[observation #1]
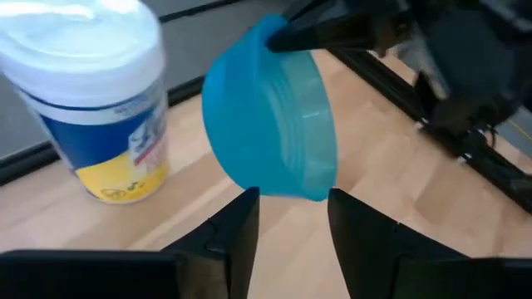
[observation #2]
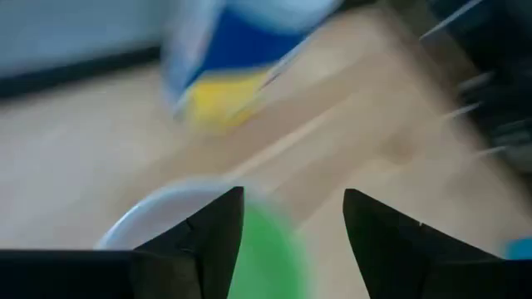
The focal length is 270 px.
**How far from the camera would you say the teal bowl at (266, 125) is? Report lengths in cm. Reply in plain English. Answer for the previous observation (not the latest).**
It's 14.4 cm away.

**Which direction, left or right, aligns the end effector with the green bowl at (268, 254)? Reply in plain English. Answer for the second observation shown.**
My answer: left.

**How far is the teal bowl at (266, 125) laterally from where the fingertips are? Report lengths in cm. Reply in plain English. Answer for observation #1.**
1.1 cm to the left or so.

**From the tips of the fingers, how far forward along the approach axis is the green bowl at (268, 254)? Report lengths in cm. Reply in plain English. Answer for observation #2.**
Estimated 10.4 cm.

